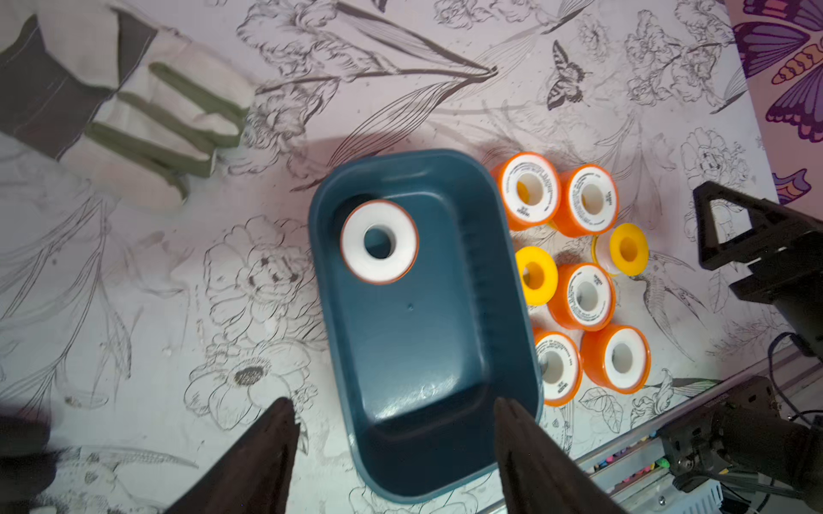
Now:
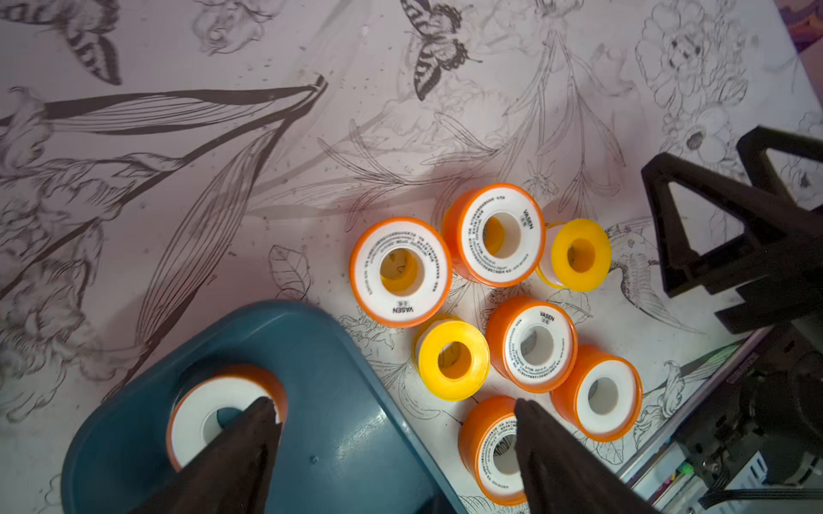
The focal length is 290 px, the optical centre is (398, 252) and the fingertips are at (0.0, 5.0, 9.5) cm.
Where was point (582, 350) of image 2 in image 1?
[612, 320]
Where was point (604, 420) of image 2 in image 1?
[618, 376]
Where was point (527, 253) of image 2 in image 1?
[604, 219]
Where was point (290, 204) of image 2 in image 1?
[453, 130]
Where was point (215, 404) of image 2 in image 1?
[376, 222]
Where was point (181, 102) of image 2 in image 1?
[413, 39]
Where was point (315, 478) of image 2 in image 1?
[407, 321]
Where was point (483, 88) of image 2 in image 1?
[586, 122]
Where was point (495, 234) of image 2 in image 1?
[586, 199]
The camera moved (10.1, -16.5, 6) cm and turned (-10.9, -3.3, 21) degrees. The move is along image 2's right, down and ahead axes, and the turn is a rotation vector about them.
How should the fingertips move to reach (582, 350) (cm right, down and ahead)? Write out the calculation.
Match in image 1: (612, 320)
Lens distortion: small
Without the rotation = (612, 320) rotated by (10.9, 3.3, -21) degrees = (639, 179)
Shift in y = 179 - 350 = -171 px
Pixels from centre = 179 - 252 = -73 px
Depth = (focal length * move down - pixels from centre * move ahead) / shift = (290 * (-16.5) - (-73) * 6) / (-171) = (-4785 - (-438)) / (-171) = -4347 / (-171) = 25.4 cm
Right of the camera: about 16.2 cm
Down from the camera: about 8.1 cm
Offset = (right, down, depth) - fingertips = (16.2, 8.1, 25.4) - (0.0, 5.0, 9.5) = (16.2, 3.1, 15.9) cm
Would the fingertips close on that exact spot? no
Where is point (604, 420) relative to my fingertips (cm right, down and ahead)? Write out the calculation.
Match in image 1: (618, 376)
Lens distortion: small
Without the rotation = (618, 376) rotated by (10.9, 3.3, -21) degrees = (658, 232)
Shift in y = 232 - 420 = -188 px
Pixels from centre = 232 - 252 = -20 px
Depth = (focal length * move down - pixels from centre * move ahead) / shift = (290 * (-16.5) - (-20) * 6) / (-188) = (-4785 - (-120)) / (-188) = -4665 / (-188) = 24.8 cm
Right of the camera: about 17.7 cm
Down from the camera: about 13.6 cm
Offset = (right, down, depth) - fingertips = (17.7, 13.6, 24.8) - (0.0, 5.0, 9.5) = (17.7, 8.6, 15.3) cm
Would the fingertips close on that exact spot? no
